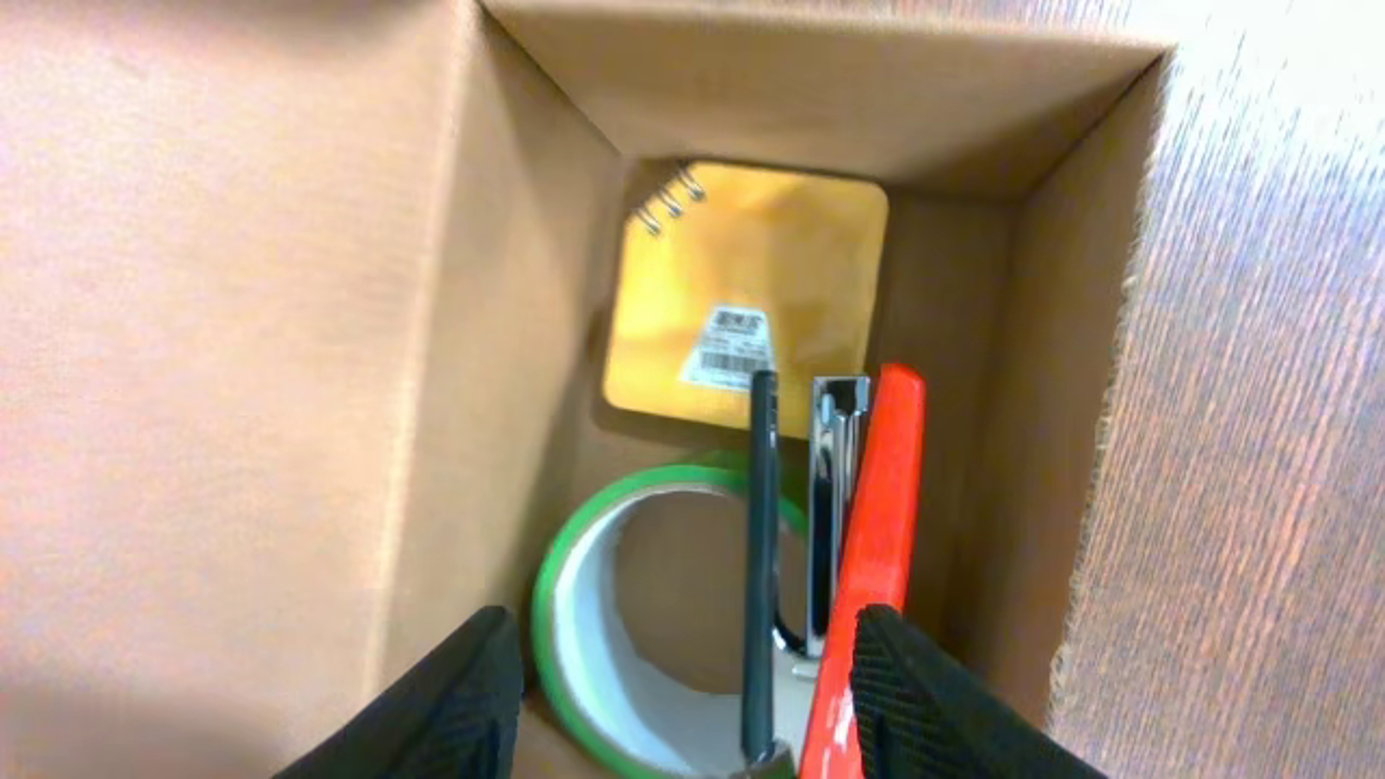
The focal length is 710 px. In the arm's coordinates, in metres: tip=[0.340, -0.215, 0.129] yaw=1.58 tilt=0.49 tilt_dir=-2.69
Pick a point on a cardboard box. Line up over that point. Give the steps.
Cardboard box: pixel (319, 193)
Where the gripper would land: (760, 530)
Offset right in the picture ≈ -0.089 m
Offset up in the picture ≈ 0.075 m
Picture right, in the arm's axes = (cos(yaw), sin(yaw)) = (cos(1.58), sin(1.58)) = (-0.009, 1.000)
Picture up, in the arm's axes = (-sin(yaw), cos(yaw)) = (-1.000, -0.009)
Move = offset right · picture right + offset up · picture up = -0.089 · (-0.009, 1.000) + 0.075 · (-1.000, -0.009) = (-0.074, -0.090) m
Target = tip + move = (0.340, -0.215) + (-0.074, -0.090) = (0.266, -0.305) m
Length of the move = √((-0.074)² + (-0.090)²) = 0.117 m
Lined up before the move (within 0.02 m)? 0.117 ≥ 0.02, so no
